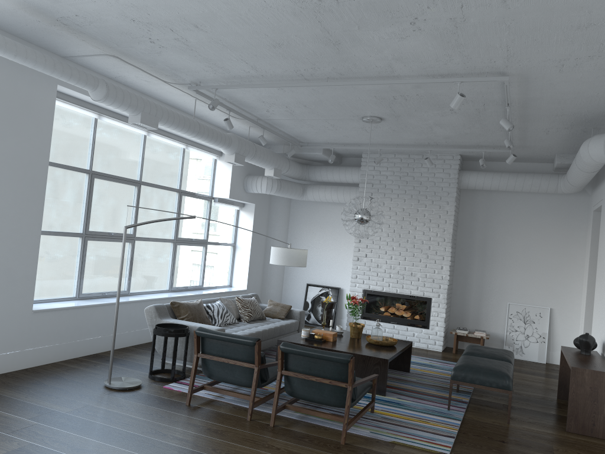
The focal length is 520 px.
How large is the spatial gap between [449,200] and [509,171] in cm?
120

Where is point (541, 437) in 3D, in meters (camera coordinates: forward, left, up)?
(4.75, -2.17, -1.91)

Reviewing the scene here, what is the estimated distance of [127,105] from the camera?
5.42 meters

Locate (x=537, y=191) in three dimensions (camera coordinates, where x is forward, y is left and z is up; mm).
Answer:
(8268, -3706, 564)

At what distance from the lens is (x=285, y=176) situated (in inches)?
394

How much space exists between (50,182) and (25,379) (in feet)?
52.1

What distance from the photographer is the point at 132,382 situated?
5.11m

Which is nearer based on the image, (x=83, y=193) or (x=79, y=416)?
(x=79, y=416)

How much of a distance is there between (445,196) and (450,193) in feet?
0.32

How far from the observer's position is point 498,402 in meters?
5.76

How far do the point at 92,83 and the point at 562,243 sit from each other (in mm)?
7257

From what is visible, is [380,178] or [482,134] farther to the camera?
[380,178]

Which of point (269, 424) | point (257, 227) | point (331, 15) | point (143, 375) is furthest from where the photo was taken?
point (257, 227)

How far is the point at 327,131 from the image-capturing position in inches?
307

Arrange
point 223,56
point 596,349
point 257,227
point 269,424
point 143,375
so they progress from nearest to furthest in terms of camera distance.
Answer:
point 269,424 < point 223,56 < point 143,375 < point 596,349 < point 257,227

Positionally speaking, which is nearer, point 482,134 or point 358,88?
point 358,88

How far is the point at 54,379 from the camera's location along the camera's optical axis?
5053mm

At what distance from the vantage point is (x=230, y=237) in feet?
142

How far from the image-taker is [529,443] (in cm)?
457

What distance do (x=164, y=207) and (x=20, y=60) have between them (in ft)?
73.5

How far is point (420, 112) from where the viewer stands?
6255mm

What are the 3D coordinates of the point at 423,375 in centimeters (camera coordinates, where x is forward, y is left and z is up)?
(669, -154, -189)

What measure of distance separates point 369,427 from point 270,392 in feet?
3.85
